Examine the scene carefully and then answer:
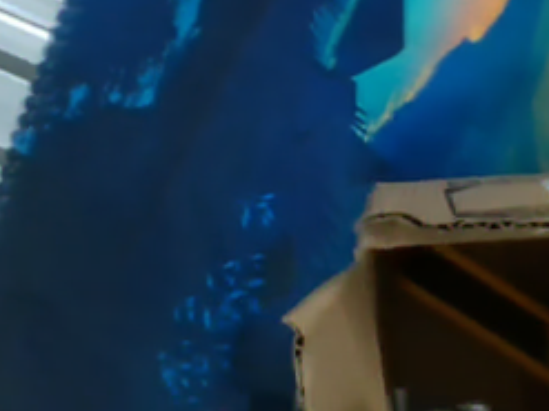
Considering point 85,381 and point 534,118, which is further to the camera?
point 85,381

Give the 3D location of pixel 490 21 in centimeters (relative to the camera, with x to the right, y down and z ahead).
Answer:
(9.2, -7.8, 41.8)

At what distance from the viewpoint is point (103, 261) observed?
452 mm

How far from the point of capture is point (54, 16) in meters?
0.441

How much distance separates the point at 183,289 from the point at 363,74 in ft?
0.405

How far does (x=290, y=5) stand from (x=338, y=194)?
84 millimetres

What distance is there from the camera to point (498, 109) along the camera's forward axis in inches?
16.63

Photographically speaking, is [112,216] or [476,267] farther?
[112,216]

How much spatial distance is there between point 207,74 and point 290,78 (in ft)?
0.117

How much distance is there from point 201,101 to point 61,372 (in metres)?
0.136

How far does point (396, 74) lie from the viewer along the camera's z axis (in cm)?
42.6

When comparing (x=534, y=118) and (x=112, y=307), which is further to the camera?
(x=112, y=307)

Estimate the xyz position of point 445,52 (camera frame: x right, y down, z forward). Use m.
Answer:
(0.073, -0.065, 0.422)

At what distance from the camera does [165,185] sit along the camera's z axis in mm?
444

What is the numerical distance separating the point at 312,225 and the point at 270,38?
0.083m

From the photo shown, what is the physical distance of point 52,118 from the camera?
1.464ft

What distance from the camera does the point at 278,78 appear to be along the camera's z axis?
17.01 inches

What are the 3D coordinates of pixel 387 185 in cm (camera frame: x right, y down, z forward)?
(4.8, -0.8, 42.7)

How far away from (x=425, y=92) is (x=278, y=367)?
0.450 feet

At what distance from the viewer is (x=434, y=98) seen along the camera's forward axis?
16.74 inches

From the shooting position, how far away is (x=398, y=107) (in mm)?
428
